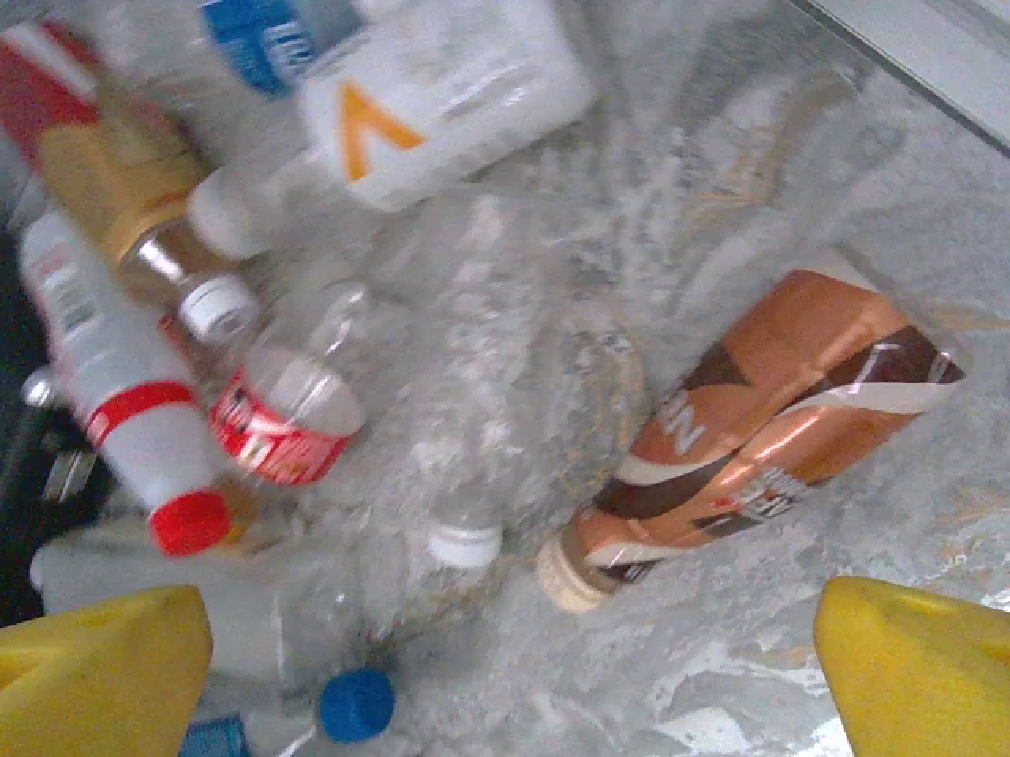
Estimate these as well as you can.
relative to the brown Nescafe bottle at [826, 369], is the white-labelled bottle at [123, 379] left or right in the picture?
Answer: left
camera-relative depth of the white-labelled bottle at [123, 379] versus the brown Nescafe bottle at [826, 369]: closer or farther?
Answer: farther
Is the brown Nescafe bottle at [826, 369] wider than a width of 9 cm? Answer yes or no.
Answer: No
